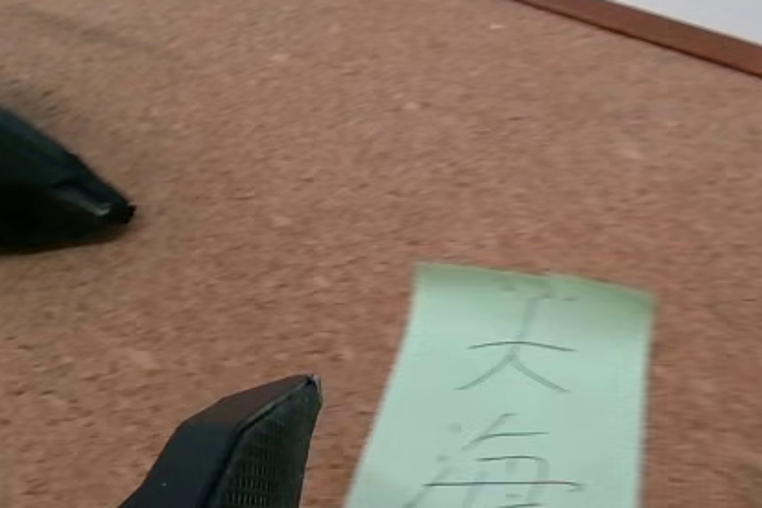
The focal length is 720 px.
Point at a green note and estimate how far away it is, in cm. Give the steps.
Position in the image: (497, 479)
Edge pixels: (368, 445), (640, 469)
Span in pixels = √((640 − 368)² + (469 − 445)²) = 273 px
True span ≈ 4.9 cm
Distance from the camera = focal length × true span / span in pixels = 720 × 4.9 / 273 = 12.9 cm
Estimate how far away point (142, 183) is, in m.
0.184
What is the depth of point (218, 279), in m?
0.161
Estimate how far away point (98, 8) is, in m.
0.252
